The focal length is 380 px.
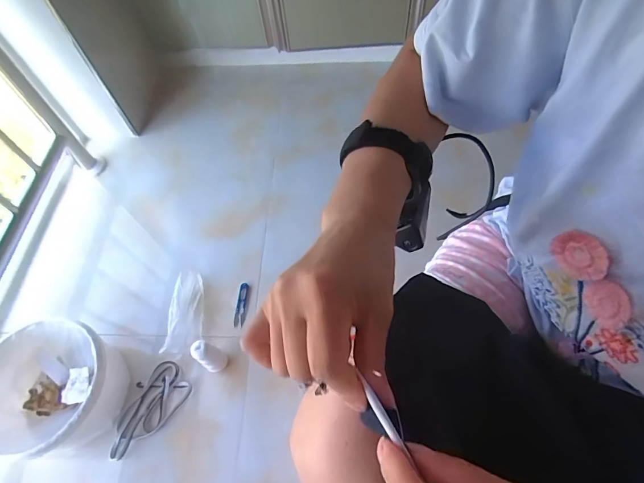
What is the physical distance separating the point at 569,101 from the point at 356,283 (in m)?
0.178

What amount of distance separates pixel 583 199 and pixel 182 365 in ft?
2.453

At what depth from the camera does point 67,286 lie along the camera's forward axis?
3.147ft

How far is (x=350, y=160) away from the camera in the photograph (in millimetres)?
296

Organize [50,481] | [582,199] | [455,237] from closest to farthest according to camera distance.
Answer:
[582,199] < [455,237] < [50,481]

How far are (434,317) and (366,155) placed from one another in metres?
0.160

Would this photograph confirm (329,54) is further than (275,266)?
Yes

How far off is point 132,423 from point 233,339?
0.778ft

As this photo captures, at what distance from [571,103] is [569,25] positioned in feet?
0.145

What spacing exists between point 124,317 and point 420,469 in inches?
41.65

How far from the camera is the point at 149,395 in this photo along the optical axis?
29.36 inches

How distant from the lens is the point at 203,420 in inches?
29.09

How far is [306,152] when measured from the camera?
1031 millimetres

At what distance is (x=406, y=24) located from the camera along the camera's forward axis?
3.525ft

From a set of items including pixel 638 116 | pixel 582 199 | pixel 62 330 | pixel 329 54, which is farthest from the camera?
pixel 329 54

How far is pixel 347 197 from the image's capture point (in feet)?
0.864

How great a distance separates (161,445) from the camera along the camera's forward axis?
706 millimetres

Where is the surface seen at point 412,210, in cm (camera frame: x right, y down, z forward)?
(7.7, -2.6, 32.1)

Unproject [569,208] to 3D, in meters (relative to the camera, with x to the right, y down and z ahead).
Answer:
(0.169, -0.022, 0.258)

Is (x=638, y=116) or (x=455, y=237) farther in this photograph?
(x=455, y=237)

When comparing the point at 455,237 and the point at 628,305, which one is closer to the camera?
the point at 628,305

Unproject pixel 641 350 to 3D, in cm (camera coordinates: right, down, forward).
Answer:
(21.6, 7.4, 25.6)

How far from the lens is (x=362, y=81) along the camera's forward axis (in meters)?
1.189
